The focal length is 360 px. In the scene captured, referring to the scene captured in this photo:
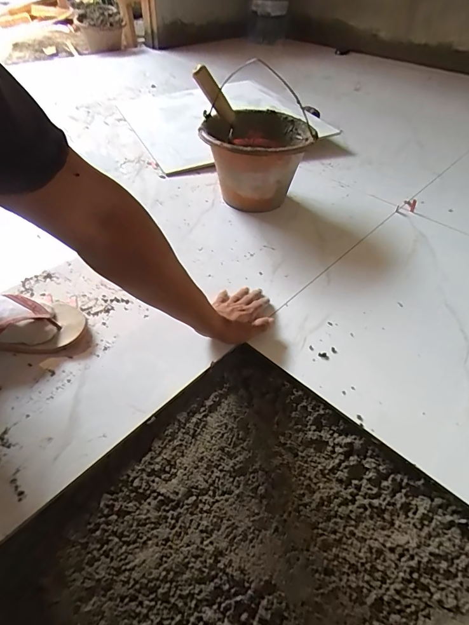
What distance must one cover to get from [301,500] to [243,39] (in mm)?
2599

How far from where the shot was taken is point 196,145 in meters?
1.107

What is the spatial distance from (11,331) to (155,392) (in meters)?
0.236

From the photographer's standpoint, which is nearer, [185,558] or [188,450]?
[185,558]

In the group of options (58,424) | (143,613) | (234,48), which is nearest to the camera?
(143,613)

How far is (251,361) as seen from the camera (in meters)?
0.563

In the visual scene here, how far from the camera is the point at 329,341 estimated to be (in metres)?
0.594

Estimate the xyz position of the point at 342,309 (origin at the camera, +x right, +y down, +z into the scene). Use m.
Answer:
(0.194, -0.005, 0.649)

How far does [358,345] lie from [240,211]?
463mm

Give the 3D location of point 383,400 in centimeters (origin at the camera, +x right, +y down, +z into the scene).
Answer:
(21.4, 12.6, 51.6)

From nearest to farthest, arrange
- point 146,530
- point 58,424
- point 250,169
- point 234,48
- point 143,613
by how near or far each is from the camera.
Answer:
1. point 143,613
2. point 146,530
3. point 58,424
4. point 250,169
5. point 234,48

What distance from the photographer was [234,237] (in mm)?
785

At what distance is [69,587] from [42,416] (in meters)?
0.199

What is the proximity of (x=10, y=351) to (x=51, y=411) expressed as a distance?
0.454ft

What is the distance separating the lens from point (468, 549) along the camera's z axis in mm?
415

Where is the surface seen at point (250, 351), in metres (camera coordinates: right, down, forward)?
(0.025, 0.062, 0.570)

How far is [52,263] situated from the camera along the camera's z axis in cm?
78.1

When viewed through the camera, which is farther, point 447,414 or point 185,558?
point 447,414

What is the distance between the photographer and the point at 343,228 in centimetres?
84.7

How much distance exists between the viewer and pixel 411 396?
0.525m

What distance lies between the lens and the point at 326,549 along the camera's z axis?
1.345ft

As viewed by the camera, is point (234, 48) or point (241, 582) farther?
point (234, 48)

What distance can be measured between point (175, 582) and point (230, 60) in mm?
2579
